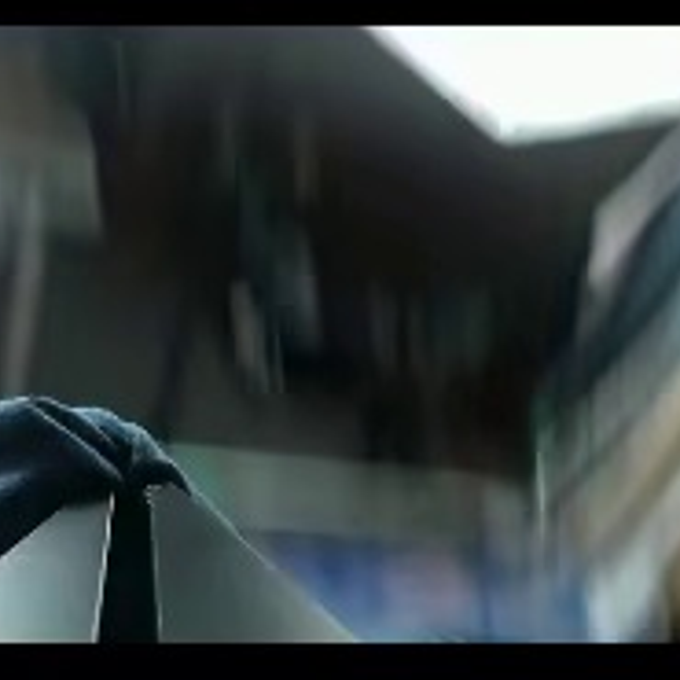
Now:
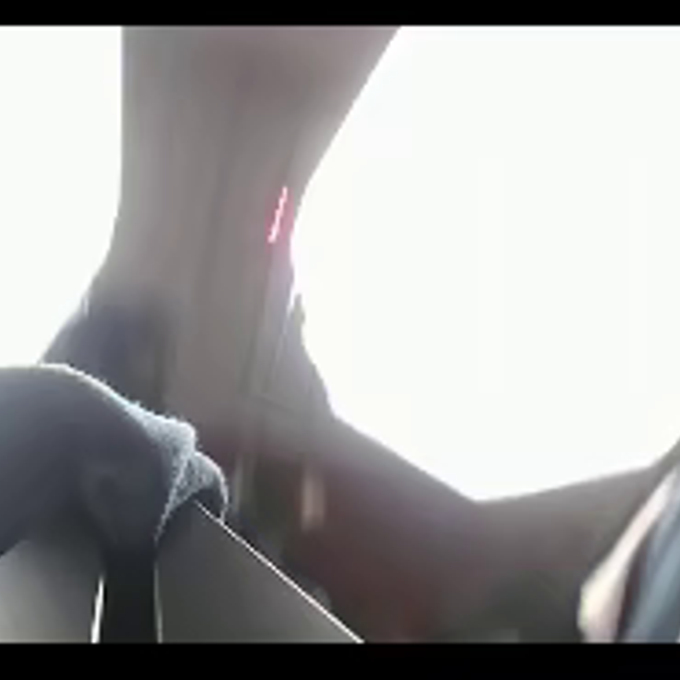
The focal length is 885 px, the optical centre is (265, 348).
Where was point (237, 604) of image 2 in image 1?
on the gripper
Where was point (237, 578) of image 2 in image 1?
on the gripper
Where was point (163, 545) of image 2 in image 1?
on the gripper
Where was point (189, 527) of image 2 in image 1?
on the gripper
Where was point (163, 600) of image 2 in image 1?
on the gripper
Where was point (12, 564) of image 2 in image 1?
on the gripper
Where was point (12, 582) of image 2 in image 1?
on the gripper
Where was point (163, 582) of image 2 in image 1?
on the gripper
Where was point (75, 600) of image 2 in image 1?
on the gripper
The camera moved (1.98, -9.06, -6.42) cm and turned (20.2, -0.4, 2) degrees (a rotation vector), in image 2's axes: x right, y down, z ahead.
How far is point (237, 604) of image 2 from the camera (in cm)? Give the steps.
In image 1: it moves with the camera, so can't triangulate
Depth by eye ~ 10.8 cm
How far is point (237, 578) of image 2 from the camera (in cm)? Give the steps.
In image 1: it moves with the camera, so can't triangulate
Depth by eye ~ 11.6 cm
